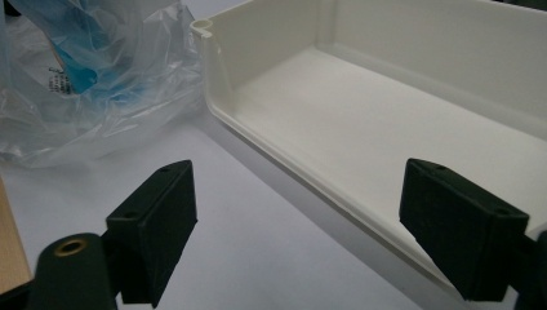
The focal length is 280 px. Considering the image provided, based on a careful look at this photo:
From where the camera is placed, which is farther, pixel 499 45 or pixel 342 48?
pixel 342 48

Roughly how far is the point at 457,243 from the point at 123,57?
0.25 metres

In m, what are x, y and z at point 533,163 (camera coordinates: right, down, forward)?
(0.207, 0.007, 0.222)

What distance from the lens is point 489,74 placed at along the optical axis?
25.3cm

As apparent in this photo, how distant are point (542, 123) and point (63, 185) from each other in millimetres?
405

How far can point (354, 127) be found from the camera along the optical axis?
0.843 ft

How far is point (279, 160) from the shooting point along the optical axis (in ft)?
0.70

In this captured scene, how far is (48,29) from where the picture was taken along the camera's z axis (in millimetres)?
186

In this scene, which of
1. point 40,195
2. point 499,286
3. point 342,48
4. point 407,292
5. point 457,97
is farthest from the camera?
point 342,48

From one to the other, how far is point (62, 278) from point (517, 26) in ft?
1.05

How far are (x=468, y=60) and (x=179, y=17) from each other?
0.901 feet

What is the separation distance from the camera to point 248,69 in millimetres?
297

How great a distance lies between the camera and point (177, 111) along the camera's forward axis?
0.817 ft

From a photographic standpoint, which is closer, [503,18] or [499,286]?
[499,286]

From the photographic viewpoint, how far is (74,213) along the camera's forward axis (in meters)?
0.21

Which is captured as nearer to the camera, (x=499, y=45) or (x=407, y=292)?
(x=407, y=292)

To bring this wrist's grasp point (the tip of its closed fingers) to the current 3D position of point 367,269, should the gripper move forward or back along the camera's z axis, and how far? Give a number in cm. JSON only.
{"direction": "forward", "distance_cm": 6.1}

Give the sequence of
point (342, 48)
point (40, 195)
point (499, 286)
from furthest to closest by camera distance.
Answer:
point (342, 48) → point (40, 195) → point (499, 286)

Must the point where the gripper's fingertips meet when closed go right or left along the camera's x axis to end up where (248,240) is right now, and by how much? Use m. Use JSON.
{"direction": "left", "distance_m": 0.025}

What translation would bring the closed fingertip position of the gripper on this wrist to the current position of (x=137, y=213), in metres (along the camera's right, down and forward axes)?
(-0.040, 0.007, -0.048)

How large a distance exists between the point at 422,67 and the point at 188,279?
0.29 meters

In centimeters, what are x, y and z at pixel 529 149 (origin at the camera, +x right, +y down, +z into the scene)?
(21.3, -0.5, 23.1)

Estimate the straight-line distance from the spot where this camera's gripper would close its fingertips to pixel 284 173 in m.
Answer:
0.11

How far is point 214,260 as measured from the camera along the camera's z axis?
0.18 meters

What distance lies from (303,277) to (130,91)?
217 millimetres

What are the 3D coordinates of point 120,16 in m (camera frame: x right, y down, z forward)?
(-0.114, -0.104, 0.208)

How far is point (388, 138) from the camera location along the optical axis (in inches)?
9.66
